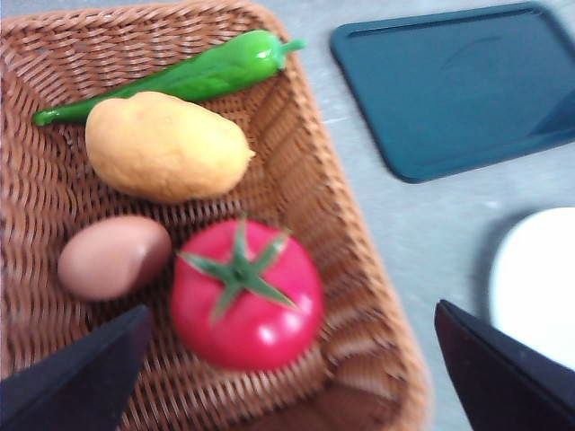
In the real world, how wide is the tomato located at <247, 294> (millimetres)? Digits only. 77
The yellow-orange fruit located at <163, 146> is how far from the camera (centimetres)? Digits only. 23.2
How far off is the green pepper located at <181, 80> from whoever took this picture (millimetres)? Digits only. 279
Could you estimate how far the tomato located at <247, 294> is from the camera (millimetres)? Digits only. 196
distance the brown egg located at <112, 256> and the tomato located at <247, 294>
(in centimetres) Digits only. 8.2
